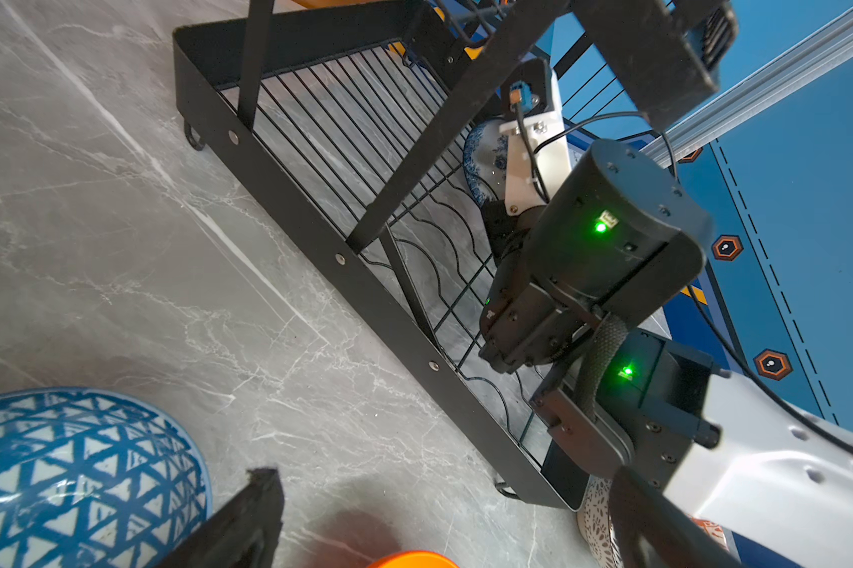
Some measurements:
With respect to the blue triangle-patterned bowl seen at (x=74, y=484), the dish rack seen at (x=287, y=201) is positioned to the right in the frame.
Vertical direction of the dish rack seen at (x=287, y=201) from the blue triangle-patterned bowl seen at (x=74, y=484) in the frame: up
